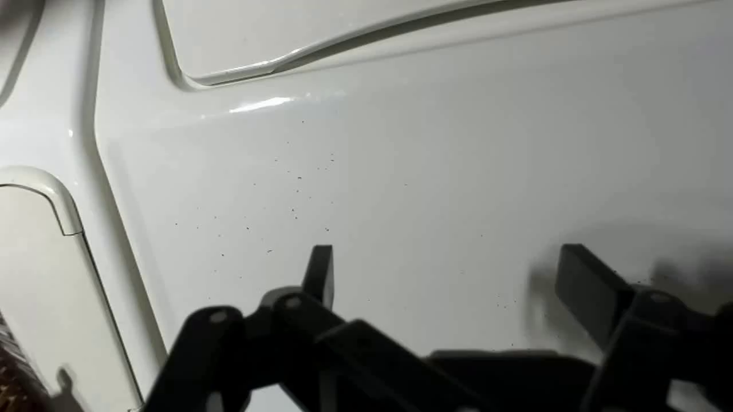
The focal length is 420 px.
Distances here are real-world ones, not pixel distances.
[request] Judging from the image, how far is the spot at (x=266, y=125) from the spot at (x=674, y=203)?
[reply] 32.1 cm
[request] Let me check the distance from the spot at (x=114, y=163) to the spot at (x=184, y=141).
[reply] 7.4 cm
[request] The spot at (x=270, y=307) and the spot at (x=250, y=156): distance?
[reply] 26.1 cm
